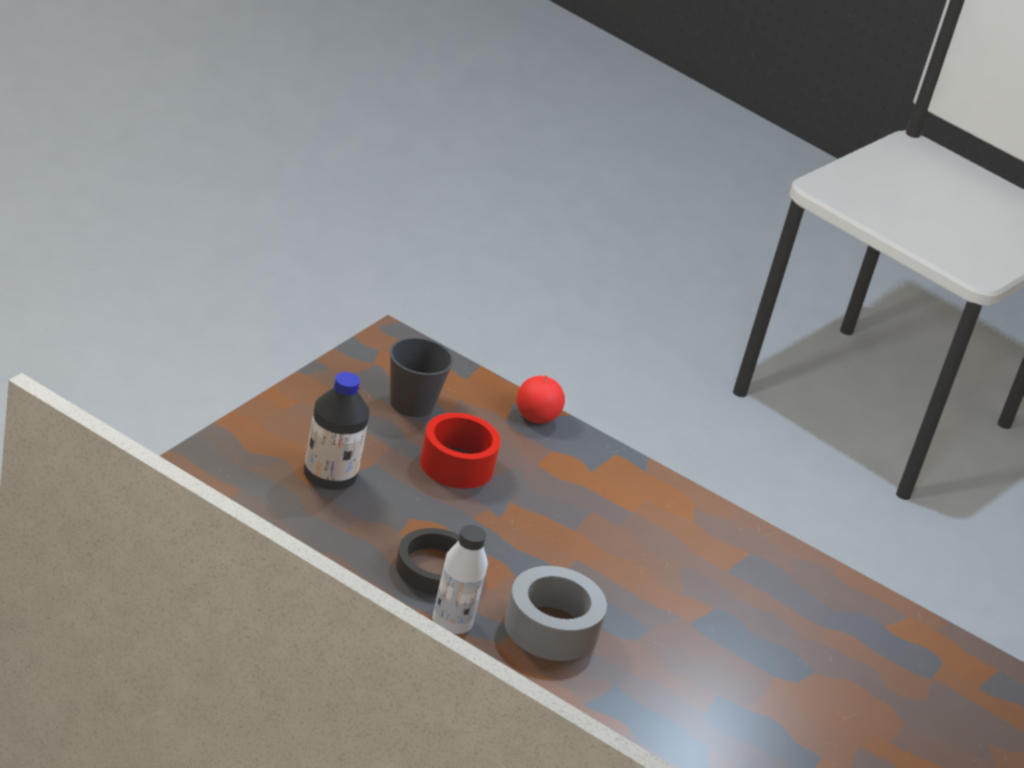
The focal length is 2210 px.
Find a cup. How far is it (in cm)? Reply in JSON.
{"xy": [417, 375], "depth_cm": 284.9}
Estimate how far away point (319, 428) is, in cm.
270.0
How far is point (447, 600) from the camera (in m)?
2.54
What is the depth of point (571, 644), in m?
2.55
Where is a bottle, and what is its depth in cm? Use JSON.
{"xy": [337, 435], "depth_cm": 269.4}
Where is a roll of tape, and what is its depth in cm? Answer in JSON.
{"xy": [455, 462], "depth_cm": 277.1}
